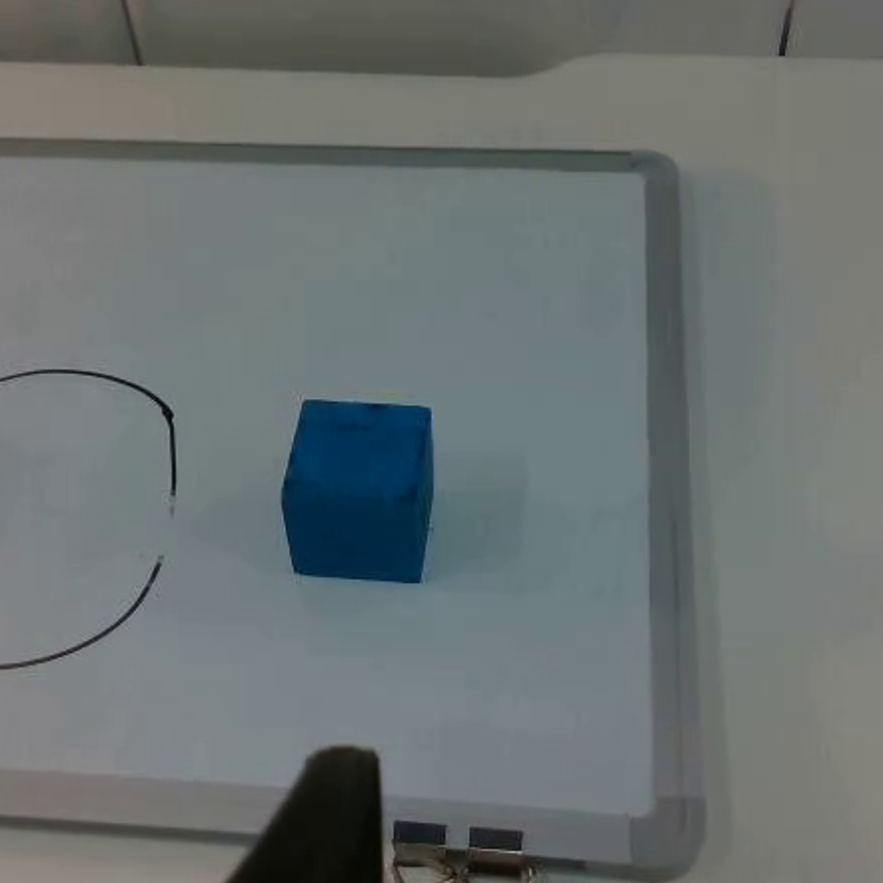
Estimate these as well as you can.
The blue cube at (x=358, y=490) and the metal binder clip at (x=464, y=880) are 13.8 centimeters apart.
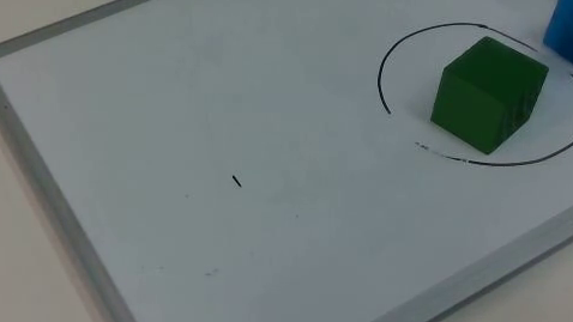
The green cube at (x=488, y=93) and the black drawn circle at (x=382, y=81) are 10.0 centimeters apart.
